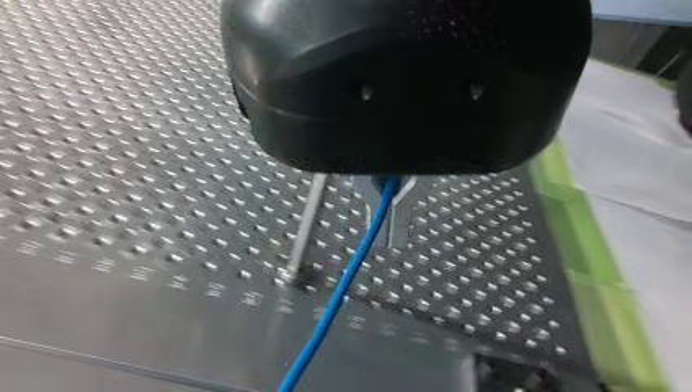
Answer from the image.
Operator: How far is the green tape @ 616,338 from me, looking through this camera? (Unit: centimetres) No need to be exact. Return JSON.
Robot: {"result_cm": 33}
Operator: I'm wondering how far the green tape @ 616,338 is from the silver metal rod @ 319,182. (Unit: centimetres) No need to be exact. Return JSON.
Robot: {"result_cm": 23}
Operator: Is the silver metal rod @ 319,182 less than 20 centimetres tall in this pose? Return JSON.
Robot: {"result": true}
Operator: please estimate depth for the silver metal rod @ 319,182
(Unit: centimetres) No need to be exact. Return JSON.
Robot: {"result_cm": 25}
